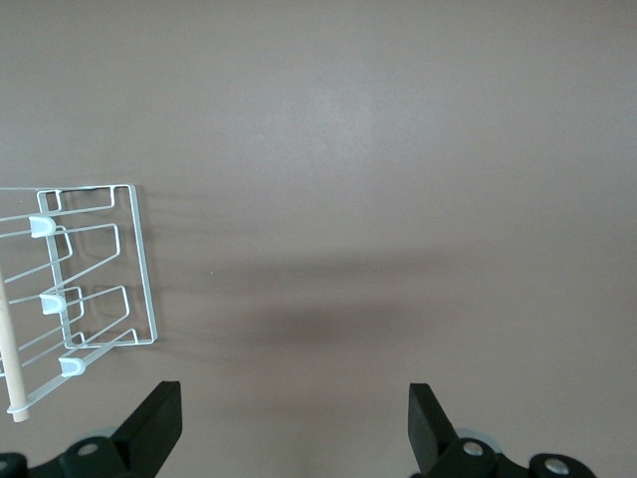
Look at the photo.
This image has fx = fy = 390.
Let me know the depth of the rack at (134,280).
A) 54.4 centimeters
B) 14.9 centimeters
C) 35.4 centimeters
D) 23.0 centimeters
A
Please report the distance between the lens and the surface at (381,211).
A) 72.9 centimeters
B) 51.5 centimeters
B
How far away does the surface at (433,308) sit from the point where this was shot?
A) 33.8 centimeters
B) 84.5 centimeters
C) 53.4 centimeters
C
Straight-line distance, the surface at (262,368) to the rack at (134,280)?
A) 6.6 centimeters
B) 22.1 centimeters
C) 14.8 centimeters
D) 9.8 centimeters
B
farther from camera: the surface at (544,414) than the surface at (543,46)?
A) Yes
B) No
A
